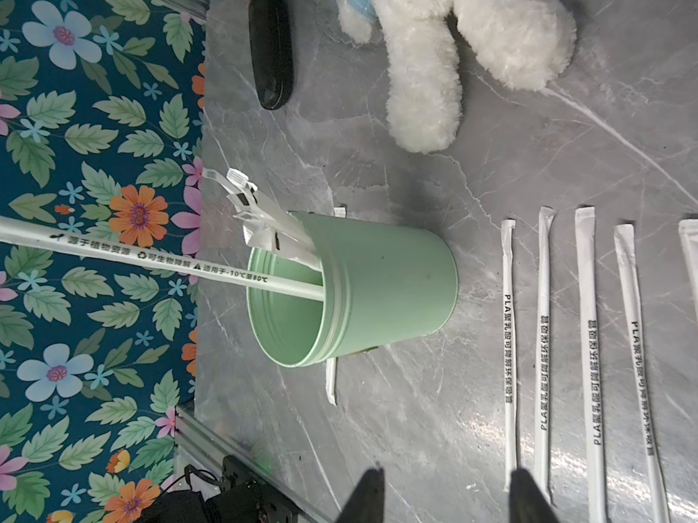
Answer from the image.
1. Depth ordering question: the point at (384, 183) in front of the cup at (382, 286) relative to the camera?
No.
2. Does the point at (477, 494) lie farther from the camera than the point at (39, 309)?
No.
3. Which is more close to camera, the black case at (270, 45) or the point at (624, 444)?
The point at (624, 444).
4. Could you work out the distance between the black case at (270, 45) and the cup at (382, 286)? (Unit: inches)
15.9 inches.
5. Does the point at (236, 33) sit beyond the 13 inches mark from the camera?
Yes.
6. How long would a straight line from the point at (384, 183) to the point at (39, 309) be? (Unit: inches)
24.6 inches.
